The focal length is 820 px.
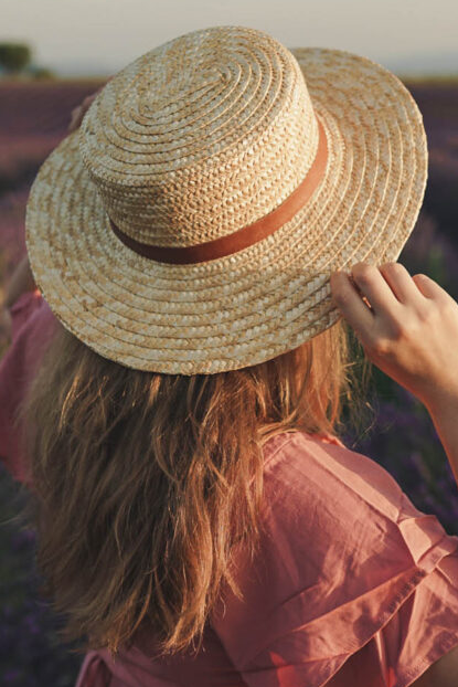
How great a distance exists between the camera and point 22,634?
242 centimetres

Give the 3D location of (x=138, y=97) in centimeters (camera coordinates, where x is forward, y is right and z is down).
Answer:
(106, -12, -33)

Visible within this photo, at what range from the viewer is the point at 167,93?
1034 millimetres

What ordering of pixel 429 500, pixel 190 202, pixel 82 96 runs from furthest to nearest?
pixel 429 500
pixel 82 96
pixel 190 202

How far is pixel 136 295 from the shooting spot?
107cm

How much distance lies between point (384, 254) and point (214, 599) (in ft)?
1.49

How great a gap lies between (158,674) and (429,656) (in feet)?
1.38

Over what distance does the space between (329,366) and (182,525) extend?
0.89 feet

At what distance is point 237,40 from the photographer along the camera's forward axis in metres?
1.08

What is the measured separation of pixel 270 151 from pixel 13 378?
0.77 m

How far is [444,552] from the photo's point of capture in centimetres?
89

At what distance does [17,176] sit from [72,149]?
7134 millimetres

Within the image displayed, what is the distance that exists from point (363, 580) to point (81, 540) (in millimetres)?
399

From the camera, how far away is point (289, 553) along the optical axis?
91 centimetres

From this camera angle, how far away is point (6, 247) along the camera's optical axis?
4.80 m

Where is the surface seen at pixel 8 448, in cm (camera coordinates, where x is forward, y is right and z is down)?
(160, -42, 20)

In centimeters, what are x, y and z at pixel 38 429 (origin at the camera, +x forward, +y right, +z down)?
(116, -27, 12)

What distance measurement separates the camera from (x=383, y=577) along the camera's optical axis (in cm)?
87

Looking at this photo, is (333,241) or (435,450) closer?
(333,241)

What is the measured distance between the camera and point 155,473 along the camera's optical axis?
1001 millimetres

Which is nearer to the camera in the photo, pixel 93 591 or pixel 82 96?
pixel 93 591

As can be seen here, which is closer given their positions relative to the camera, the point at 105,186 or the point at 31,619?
the point at 105,186

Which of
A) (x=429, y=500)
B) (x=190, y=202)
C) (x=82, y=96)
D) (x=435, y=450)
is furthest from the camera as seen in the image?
(x=435, y=450)
